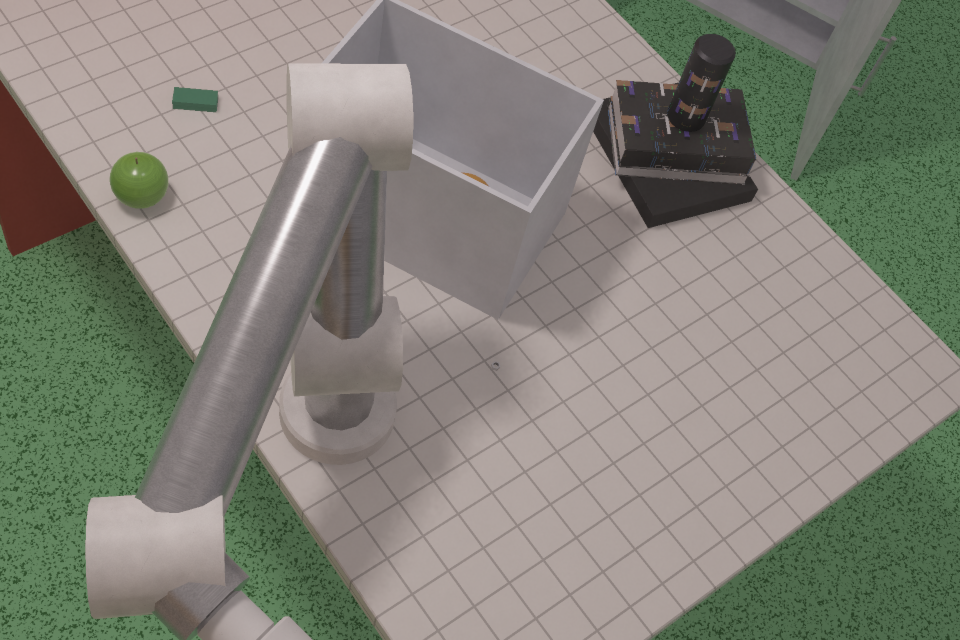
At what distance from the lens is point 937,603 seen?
2126mm

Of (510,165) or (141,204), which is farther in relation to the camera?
(510,165)

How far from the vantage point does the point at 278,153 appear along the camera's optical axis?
1.602 meters

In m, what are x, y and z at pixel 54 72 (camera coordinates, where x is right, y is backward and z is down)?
(-0.565, -1.619, -0.329)

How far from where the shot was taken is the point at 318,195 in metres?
1.094

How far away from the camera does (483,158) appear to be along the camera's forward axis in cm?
160.6

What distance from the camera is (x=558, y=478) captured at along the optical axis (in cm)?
140.9

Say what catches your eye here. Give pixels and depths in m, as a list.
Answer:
- book [673,144]: 1.605 m
- can [701,82]: 1.540 m

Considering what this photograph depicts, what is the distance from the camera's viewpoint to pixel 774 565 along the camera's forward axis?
6.952 ft

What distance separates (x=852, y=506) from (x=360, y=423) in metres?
1.182

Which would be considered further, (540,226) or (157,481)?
(540,226)

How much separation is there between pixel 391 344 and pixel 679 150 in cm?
56.1

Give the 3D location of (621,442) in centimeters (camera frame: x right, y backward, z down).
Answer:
(16.8, -144.7, 14.5)

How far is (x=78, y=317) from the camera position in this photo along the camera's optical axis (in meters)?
2.176

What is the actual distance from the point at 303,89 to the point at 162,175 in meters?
0.459

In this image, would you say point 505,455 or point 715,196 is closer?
point 505,455

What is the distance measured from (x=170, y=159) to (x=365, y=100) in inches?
21.64

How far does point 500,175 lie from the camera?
161.6 cm
